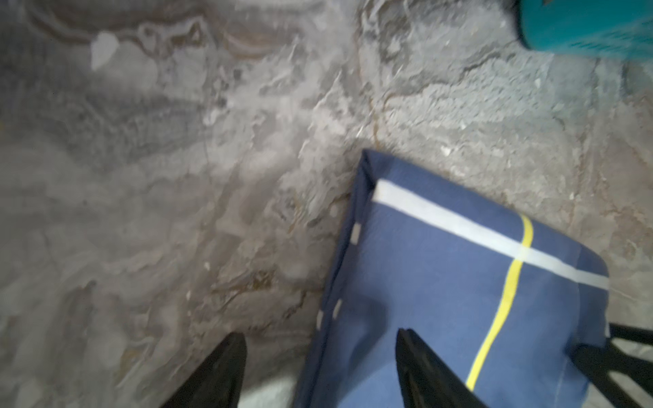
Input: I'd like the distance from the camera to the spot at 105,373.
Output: 3.2 inches
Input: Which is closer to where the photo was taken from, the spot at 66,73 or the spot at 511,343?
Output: The spot at 66,73
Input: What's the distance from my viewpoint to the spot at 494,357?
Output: 5.2 inches
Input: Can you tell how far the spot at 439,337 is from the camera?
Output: 4.7 inches
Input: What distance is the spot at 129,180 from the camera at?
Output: 3.2 inches
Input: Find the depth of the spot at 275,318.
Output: 4.0 inches
